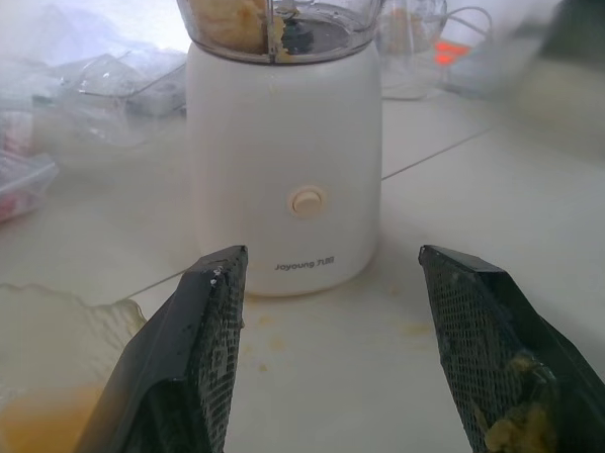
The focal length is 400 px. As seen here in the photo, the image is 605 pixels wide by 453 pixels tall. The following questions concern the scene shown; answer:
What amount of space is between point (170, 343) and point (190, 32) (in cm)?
20.5

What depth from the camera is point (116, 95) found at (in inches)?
18.25

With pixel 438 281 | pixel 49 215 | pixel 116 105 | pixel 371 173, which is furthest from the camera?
pixel 116 105

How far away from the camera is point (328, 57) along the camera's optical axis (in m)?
0.203

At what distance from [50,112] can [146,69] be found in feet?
0.415

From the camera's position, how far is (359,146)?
235mm

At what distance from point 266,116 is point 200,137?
0.051m

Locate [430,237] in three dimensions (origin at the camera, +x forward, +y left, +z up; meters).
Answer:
(0.322, -0.103, -0.009)

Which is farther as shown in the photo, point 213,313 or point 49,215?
point 49,215

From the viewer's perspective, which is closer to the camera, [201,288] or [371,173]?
[201,288]

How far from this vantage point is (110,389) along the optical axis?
60 mm

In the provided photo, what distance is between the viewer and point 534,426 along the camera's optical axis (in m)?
0.061

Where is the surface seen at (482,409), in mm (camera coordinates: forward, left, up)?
(73, -33, -34)

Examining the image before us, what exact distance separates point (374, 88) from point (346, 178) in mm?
56

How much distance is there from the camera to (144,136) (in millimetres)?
452

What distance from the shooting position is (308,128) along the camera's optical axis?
21.1 cm

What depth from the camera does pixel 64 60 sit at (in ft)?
1.643

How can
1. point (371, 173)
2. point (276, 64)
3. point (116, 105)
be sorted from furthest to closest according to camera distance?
point (116, 105) > point (371, 173) > point (276, 64)

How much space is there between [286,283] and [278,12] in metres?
0.158

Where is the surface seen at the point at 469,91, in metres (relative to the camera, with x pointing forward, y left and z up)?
(0.548, -0.230, 0.186)

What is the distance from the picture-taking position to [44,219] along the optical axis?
0.337 metres

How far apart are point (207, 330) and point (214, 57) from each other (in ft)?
0.600

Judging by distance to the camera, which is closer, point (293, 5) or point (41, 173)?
point (293, 5)
